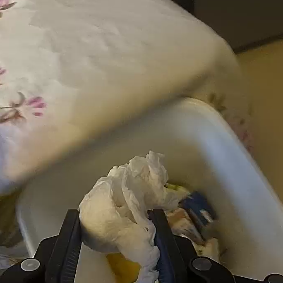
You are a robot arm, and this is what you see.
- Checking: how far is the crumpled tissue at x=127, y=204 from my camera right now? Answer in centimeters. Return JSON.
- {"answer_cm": 10.6}
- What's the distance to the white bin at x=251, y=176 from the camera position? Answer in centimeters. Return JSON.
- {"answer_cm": 21.6}
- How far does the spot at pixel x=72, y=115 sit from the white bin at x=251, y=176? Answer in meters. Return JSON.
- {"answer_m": 0.167}
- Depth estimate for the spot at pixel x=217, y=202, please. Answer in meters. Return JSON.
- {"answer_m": 0.340}
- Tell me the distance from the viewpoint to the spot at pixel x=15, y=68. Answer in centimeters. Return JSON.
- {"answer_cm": 24.5}
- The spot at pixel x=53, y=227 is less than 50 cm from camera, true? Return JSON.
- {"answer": true}
